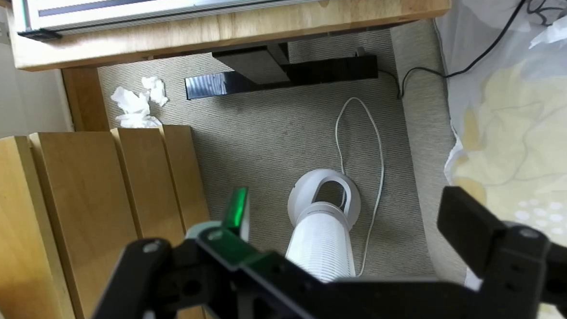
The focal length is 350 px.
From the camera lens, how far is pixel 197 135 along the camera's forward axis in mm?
1296

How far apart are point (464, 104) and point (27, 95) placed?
134.3 centimetres

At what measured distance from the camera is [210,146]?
129.3 cm

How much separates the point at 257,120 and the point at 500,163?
81.9 cm

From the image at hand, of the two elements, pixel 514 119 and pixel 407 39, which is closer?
pixel 514 119

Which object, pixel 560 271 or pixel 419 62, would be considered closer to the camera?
pixel 560 271

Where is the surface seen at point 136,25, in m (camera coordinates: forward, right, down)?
(0.482, -0.200, -0.183)

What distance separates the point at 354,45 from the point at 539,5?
0.725 m

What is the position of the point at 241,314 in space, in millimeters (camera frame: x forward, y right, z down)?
(97, -12, 43)

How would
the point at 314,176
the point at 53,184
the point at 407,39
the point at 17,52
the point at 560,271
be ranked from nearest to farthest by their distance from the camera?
1. the point at 560,271
2. the point at 17,52
3. the point at 53,184
4. the point at 407,39
5. the point at 314,176

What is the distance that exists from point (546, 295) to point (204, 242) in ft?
0.360

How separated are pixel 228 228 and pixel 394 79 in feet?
3.727

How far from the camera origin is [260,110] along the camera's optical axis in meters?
1.257

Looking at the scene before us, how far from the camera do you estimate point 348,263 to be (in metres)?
0.600

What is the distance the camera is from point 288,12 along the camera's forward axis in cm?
46.0

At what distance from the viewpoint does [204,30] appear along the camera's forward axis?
47.5 cm

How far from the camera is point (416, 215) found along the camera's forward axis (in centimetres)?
124.2

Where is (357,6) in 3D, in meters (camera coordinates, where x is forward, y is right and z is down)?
(0.451, 0.093, -0.193)

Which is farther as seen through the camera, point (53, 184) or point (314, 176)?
point (314, 176)

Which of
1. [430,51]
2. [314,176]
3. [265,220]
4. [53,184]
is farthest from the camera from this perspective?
[265,220]

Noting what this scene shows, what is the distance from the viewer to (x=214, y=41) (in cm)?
47.6

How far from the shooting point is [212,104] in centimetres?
127.9

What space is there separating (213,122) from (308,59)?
1.323 feet
